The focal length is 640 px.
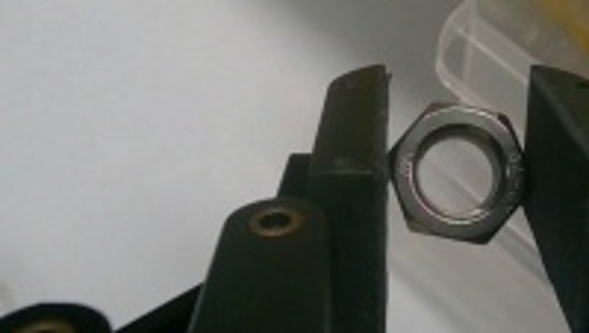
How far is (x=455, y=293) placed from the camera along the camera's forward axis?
21.7 centimetres

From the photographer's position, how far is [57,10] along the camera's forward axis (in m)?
0.286

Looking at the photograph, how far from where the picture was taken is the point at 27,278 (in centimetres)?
24.3

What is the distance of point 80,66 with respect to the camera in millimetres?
273

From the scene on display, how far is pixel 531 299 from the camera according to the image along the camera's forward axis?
0.696ft

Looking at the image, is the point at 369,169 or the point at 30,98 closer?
the point at 369,169

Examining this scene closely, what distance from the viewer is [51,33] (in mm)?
281

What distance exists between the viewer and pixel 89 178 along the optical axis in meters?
0.254

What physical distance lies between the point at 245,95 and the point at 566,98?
181 millimetres

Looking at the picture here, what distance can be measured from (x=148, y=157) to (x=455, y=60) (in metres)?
0.145

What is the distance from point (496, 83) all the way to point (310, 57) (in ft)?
0.437

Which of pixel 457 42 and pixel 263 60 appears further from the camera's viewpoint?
pixel 263 60

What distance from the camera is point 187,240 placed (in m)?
0.239

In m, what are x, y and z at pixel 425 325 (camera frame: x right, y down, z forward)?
(0.044, 0.053, 0.215)

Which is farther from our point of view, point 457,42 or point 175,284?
point 175,284

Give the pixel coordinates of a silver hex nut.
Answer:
(457, 172)

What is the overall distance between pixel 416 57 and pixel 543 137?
169 millimetres

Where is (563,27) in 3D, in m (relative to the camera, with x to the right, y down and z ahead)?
(0.101, -0.052, 0.225)
